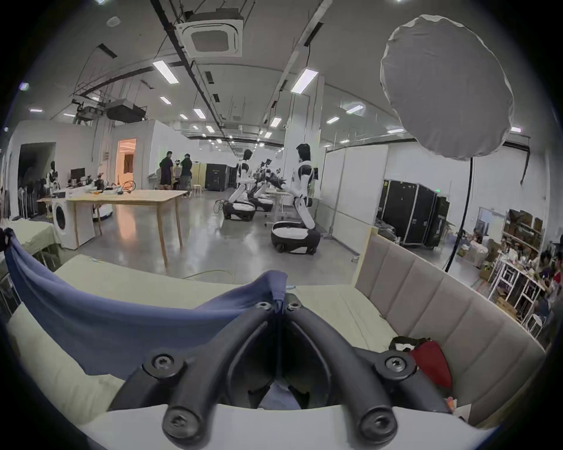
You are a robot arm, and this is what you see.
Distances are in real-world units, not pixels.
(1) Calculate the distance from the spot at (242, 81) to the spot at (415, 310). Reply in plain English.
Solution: The estimated distance from the spot at (415, 310) to the spot at (242, 81) is 7.61m.
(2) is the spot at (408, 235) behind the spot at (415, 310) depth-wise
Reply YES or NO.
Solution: YES.
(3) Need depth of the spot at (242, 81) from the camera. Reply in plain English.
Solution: Seen from the camera, the spot at (242, 81) lies at a depth of 4.76m.
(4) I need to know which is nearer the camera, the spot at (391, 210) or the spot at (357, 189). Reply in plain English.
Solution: Checking the spot at (391, 210) against the spot at (357, 189), the one with less depth is the spot at (357, 189).
